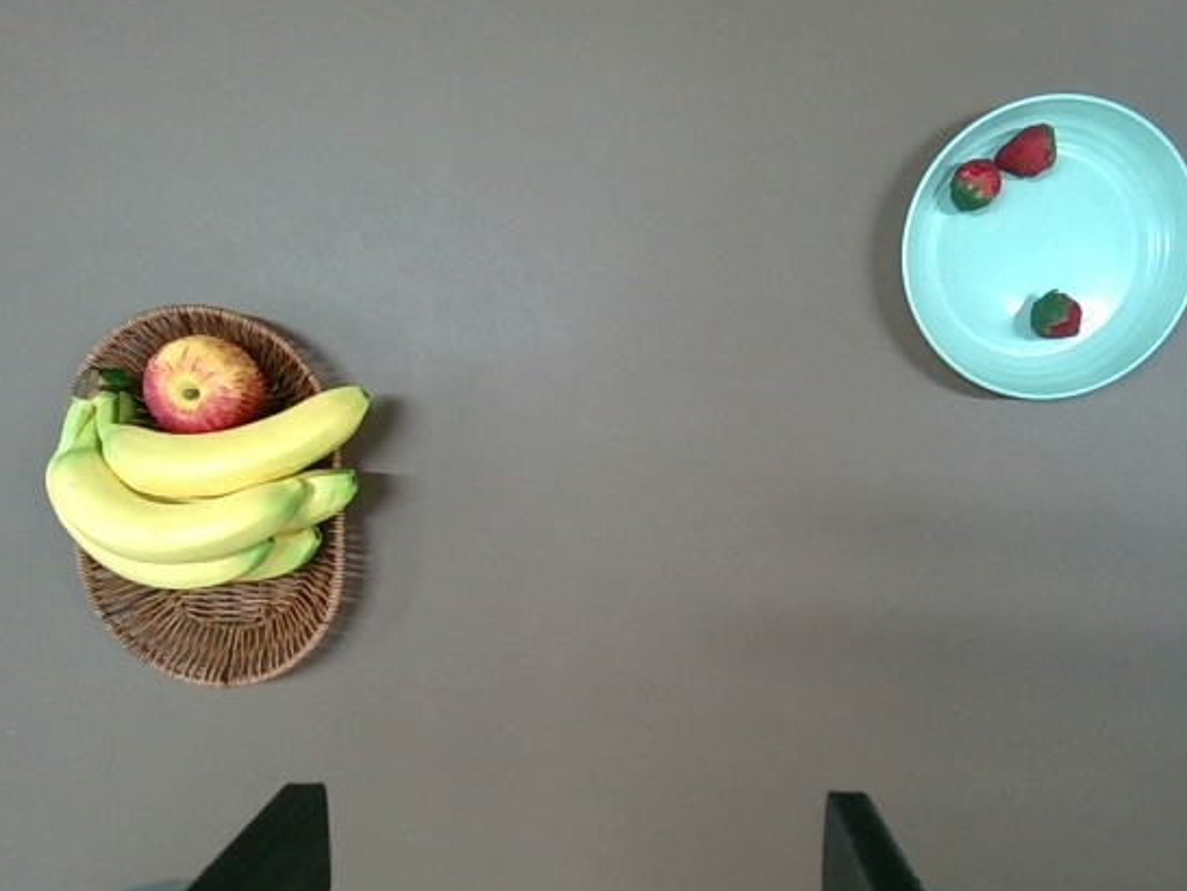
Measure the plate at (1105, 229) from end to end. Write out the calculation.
Physical size: about 19.7 cm
Edges: (941, 356), (1163, 135)
Size in the image = sqrt((1163 - 941)^2 + (356 - 135)^2) = 313 px
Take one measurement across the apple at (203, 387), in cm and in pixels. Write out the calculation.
Physical size: about 6.3 cm
Edges: (203, 335), (203, 431)
Size in the image = 431 - 335 = 96 px
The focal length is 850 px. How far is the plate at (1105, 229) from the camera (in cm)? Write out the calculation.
Depth = focal length * physical size / size in the image = 850 * 19.7 / 313 = 53.5 cm
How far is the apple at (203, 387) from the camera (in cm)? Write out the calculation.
Depth = focal length * physical size / size in the image = 850 * 6.3 / 96 = 55.8 cm
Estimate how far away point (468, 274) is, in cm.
60.3
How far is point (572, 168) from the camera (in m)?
0.589
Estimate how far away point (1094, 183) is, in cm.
57.2
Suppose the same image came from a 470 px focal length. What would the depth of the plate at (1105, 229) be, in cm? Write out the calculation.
Depth = focal length * physical size / size in the image = 470 * 19.7 / 313 = 29.6 cm
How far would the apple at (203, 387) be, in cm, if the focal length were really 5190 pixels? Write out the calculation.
Depth = focal length * physical size / size in the image = 5190 * 6.3 / 96 = 340.6 cm
